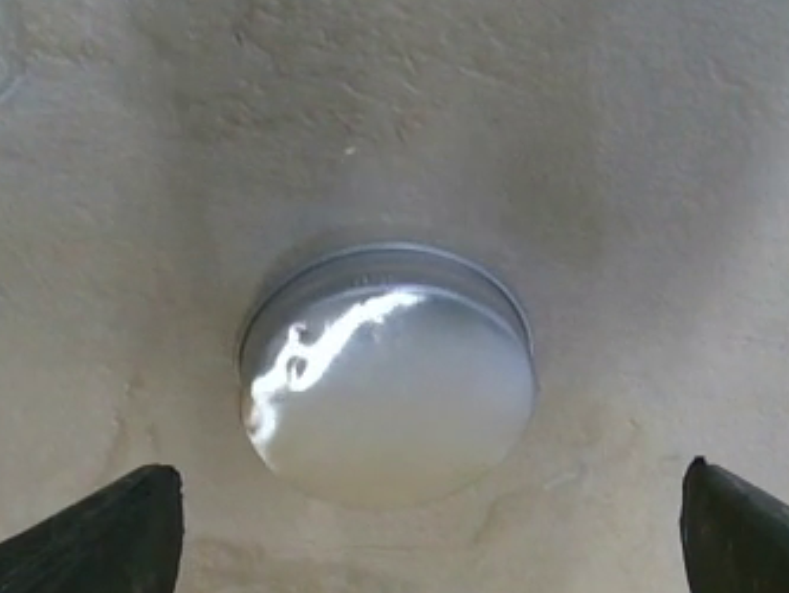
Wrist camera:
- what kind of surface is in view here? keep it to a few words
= a rough, mottled grey-brown surface
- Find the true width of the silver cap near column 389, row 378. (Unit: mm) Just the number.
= 51
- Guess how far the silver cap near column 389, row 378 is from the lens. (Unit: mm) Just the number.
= 165
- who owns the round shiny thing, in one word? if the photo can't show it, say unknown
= unknown
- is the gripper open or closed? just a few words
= it's open
